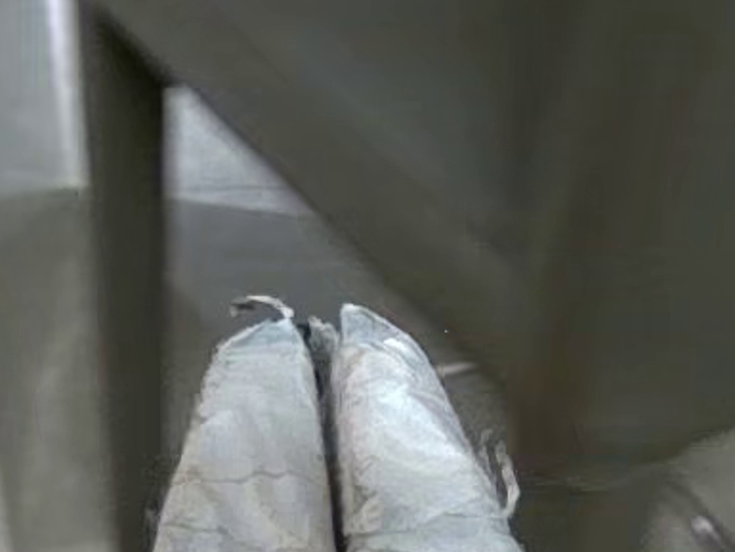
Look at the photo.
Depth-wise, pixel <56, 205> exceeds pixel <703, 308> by 40 in.
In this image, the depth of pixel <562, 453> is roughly 14 in.
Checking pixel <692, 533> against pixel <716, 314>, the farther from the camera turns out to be pixel <692, 533>.
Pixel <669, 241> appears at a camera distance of 12 in.
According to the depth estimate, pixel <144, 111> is 26 in from the camera.
